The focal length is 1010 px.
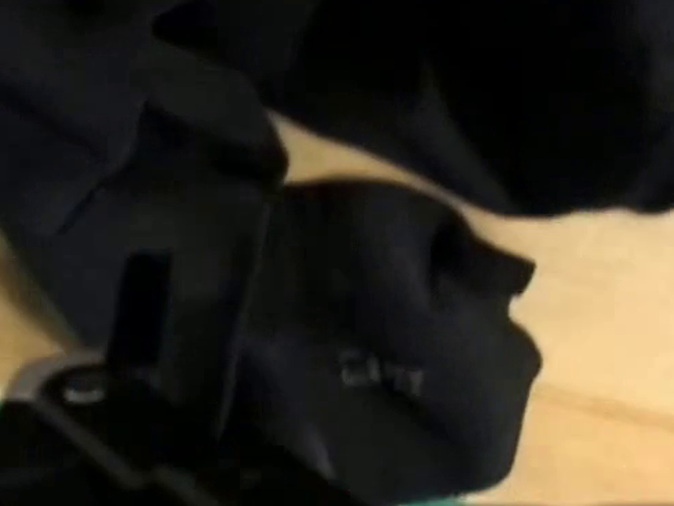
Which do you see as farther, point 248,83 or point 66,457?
point 248,83

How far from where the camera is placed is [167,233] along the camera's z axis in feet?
0.72

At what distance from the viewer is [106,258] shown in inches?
8.67

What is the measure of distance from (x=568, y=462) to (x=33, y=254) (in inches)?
6.03

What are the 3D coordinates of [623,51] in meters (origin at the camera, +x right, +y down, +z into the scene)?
(0.049, -0.035, 0.176)

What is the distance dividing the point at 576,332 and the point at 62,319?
139 millimetres

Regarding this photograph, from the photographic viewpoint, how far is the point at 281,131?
9.18 inches

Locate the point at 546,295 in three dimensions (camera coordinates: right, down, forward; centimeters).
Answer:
(5.5, 1.1, 27.3)

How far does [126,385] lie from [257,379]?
11.7 centimetres

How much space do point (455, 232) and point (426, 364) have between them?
0.03 metres

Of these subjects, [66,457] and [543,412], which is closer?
[66,457]

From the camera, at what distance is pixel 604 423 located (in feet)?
0.97

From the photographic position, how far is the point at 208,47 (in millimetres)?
205

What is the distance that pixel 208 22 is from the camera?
202 millimetres

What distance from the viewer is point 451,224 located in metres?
0.25

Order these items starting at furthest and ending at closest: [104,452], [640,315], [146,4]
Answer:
1. [640,315]
2. [146,4]
3. [104,452]

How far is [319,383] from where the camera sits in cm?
23.5

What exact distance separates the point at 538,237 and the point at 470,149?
1.85 inches

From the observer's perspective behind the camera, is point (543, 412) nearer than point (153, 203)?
No

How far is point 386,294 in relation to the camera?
0.23 meters

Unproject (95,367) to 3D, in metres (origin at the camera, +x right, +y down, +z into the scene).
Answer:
(-0.028, 0.013, 0.118)

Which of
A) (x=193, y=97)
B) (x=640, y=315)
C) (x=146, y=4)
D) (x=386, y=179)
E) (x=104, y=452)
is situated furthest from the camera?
(x=640, y=315)

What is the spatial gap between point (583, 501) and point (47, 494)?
19.5 centimetres
